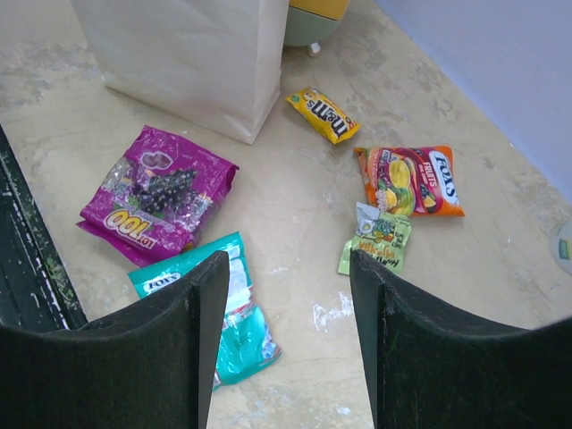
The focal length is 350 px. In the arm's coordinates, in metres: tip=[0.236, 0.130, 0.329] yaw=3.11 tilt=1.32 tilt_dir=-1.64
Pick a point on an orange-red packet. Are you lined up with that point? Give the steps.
Orange-red packet: pixel (407, 180)
Going straight down, the gripper lands at: (265, 333)
Offset right in the image ≈ 0.201 m
Offset up in the image ≈ 0.209 m
Image right, in the arm's axes = (cos(yaw), sin(yaw)) = (cos(3.11), sin(3.11)) = (-1.000, 0.032)
Image up, in the arm's axes = (-sin(yaw), cos(yaw)) = (-0.032, -1.000)
Move = offset right · image right + offset up · image up = 0.201 · (-1.000, 0.032) + 0.209 · (-0.032, -1.000) = (-0.208, -0.203) m
Target = tip + move = (0.236, 0.130) + (-0.208, -0.203) = (0.028, -0.073) m
Length of the move = √((-0.208)² + (-0.203)²) = 0.291 m
Lined up (within 0.02 m)? 0.291 ≥ 0.02, so no
